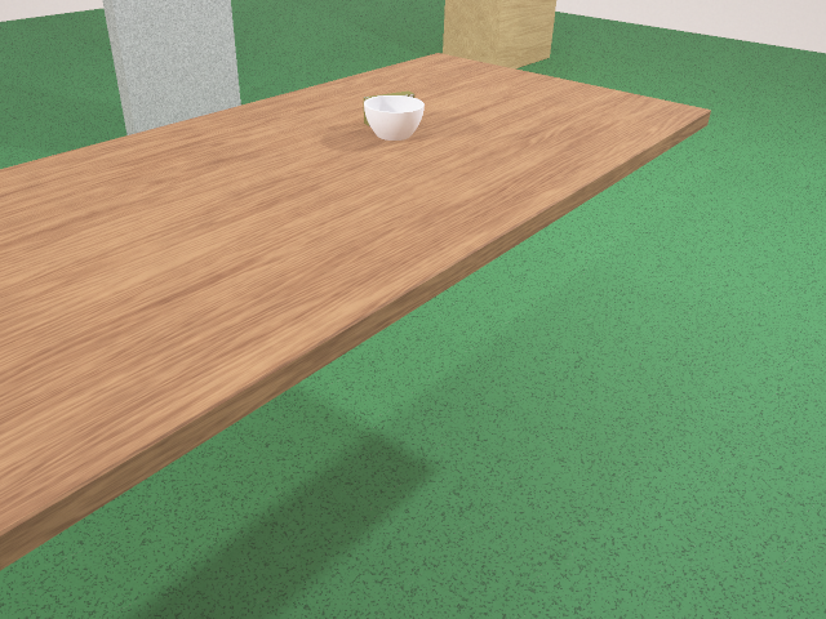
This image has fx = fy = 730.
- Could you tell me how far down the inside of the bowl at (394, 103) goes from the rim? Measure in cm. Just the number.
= 5
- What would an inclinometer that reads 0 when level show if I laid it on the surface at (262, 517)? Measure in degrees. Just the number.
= 0
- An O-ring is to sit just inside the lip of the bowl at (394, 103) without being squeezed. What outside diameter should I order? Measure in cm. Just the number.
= 8
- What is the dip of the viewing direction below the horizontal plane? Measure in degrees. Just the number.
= 32
